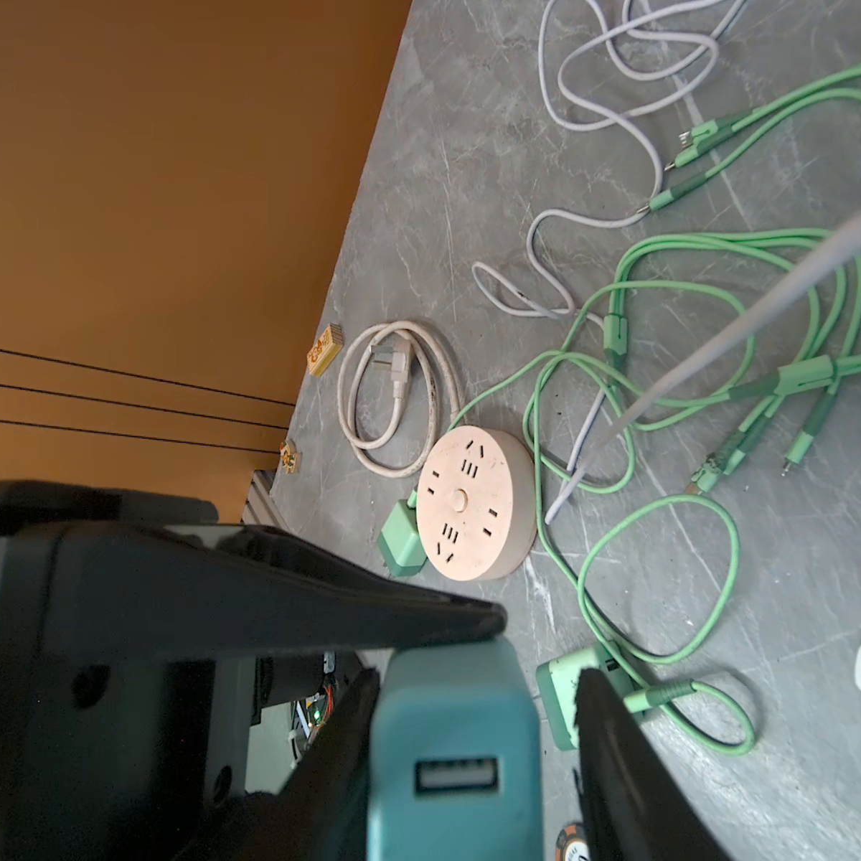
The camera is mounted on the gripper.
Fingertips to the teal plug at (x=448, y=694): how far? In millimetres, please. 25 millimetres
